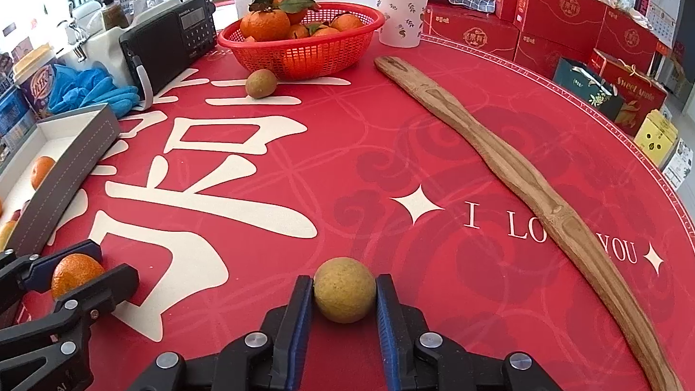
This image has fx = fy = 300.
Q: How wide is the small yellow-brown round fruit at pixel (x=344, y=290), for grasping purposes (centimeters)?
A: The small yellow-brown round fruit at pixel (x=344, y=290): about 2.4 centimeters.
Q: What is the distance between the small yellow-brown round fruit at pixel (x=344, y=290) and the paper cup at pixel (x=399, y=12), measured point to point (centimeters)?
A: Close to 31.5 centimeters.
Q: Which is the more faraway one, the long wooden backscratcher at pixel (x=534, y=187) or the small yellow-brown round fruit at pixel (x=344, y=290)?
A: Looks like the long wooden backscratcher.
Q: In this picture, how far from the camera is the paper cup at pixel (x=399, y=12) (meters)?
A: Close to 0.281 meters.
